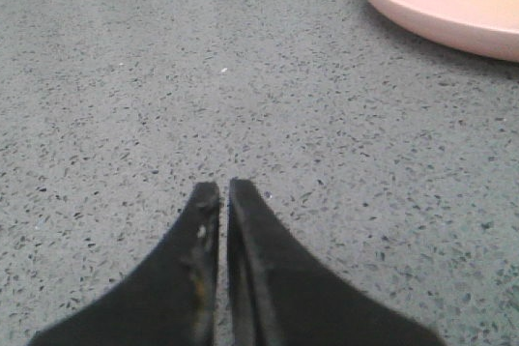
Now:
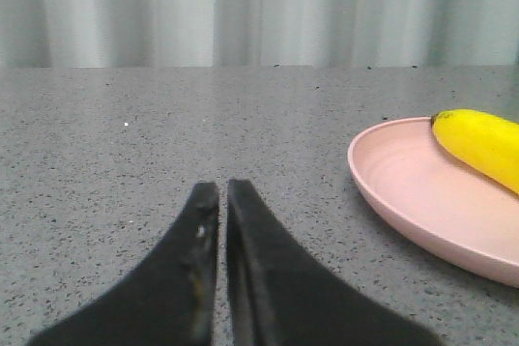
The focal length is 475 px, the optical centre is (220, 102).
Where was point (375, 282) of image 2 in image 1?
[384, 83]
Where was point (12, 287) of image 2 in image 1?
[6, 138]
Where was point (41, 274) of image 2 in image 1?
[34, 123]
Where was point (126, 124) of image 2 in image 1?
out of view
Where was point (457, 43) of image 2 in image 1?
out of view
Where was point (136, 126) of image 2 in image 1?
out of view
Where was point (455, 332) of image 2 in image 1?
[473, 117]
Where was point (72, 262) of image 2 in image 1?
[66, 108]
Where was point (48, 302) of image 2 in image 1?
[45, 146]
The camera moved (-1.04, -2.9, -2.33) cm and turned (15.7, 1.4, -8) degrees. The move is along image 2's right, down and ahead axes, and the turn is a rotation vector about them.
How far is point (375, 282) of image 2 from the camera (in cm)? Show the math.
Match in image 1: (384, 83)
Lens distortion: small
Without the rotation = (384, 83) rotated by (-15.7, -1.4, 8) degrees = (368, 238)
Parallax in y = 238 - 282 = -44 px
Pixels from centre = 238 - 102 = 136 px
Depth = (focal length * move down - pixels from centre * move ahead) / parallax = (475 * (-2.9) - 136 * (-2.33)) / (-44) = (-1377.5 - (-316.88)) / (-44) = -1060.62 / (-44) = 24.1 cm
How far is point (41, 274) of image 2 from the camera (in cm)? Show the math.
Match in image 1: (34, 123)
Lens distortion: small
Without the rotation = (34, 123) rotated by (-15.7, -1.4, 8) degrees = (1, 230)
Parallax in y = 230 - 274 = -44 px
Pixels from centre = 230 - 102 = 128 px
Depth = (focal length * move down - pixels from centre * move ahead) / parallax = (475 * (-2.9) - 128 * (-2.33)) / (-44) = (-1377.5 - (-298.24)) / (-44) = -1079.26 / (-44) = 24.5 cm
